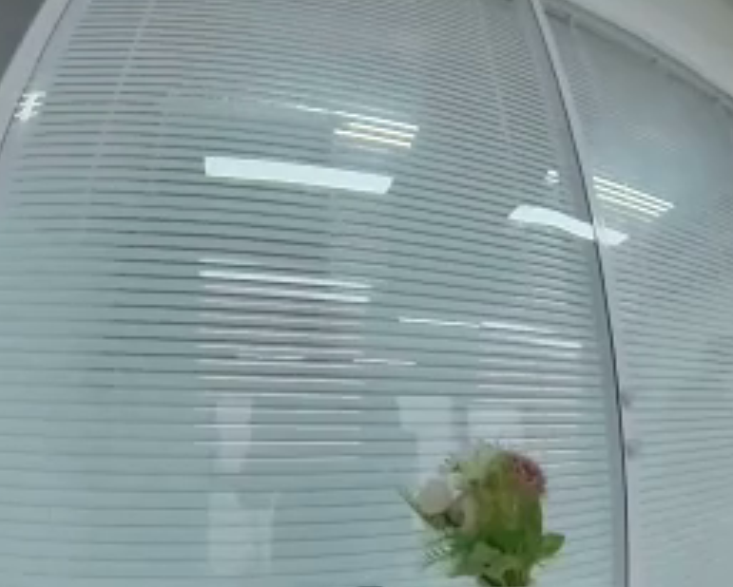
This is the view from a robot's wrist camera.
Between point <463, 312> and point <591, 44>, how much farther out is the latter? Round it.

47 cm

Between point <491, 266> and point <694, 55>, how much farther out is the latter? Round it.

70 cm

Between point <363, 491> and point <446, 294>, how much farther out is the latter? Round it.

15 cm

How much is the distance from point <591, 44> to point <694, 55>? Round it.

76 cm

Give me the depth of point <571, 508>. Round it.

63 cm

